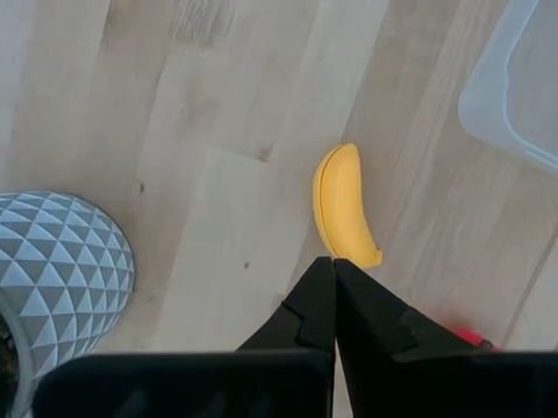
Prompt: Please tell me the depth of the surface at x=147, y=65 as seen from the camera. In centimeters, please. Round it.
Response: 27 centimeters.

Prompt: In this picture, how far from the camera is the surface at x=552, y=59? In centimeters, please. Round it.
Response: 26 centimeters.

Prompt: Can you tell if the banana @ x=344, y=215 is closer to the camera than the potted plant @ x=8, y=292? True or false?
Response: False.

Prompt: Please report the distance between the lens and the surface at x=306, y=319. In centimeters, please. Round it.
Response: 7 centimeters.

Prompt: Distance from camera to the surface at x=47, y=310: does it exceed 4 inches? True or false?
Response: True.

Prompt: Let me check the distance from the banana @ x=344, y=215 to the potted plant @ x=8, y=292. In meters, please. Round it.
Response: 0.19 meters.

